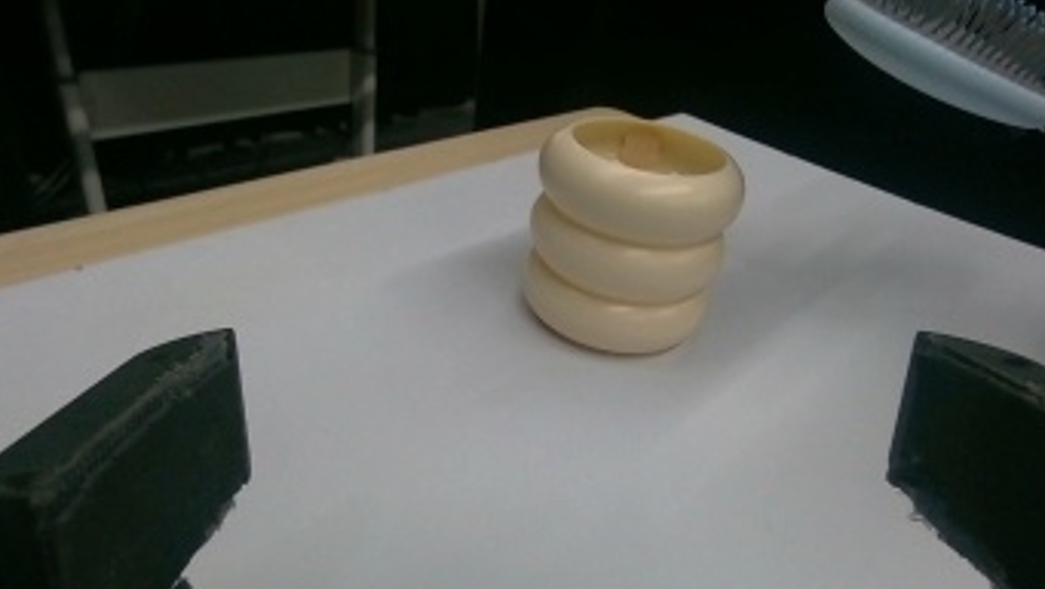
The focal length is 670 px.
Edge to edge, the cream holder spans 0.097 m.
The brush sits 0.270 m from the camera.
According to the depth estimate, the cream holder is 0.300 m from the camera.
